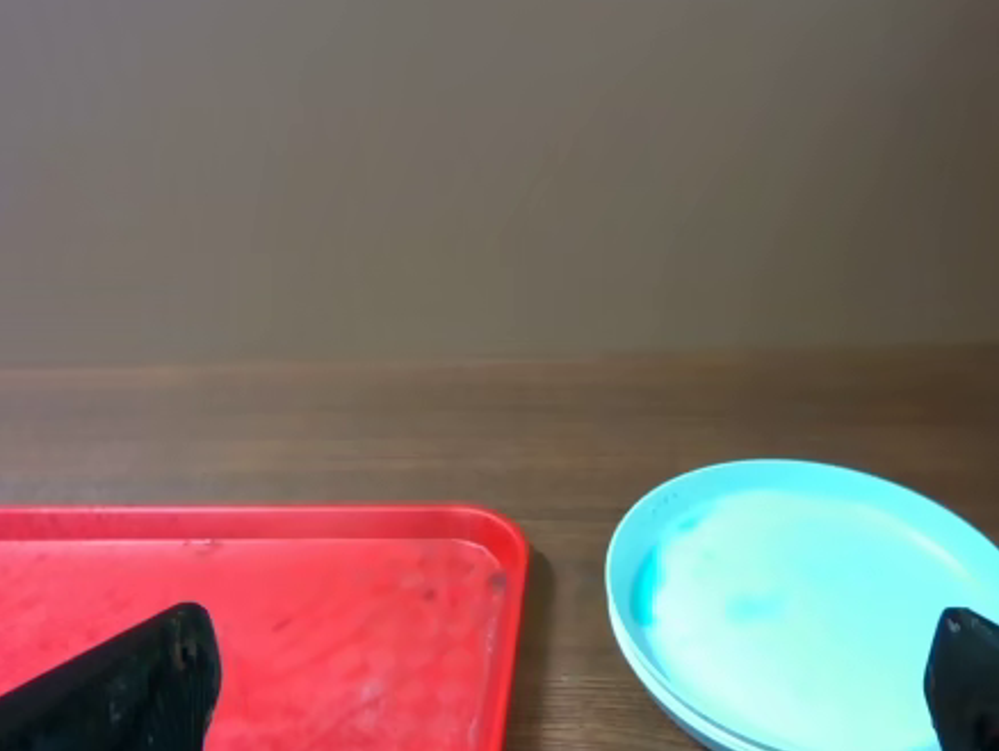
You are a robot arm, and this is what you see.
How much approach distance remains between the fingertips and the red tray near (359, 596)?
216mm.
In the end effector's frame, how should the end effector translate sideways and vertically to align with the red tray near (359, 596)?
Left 108mm, then down 185mm.
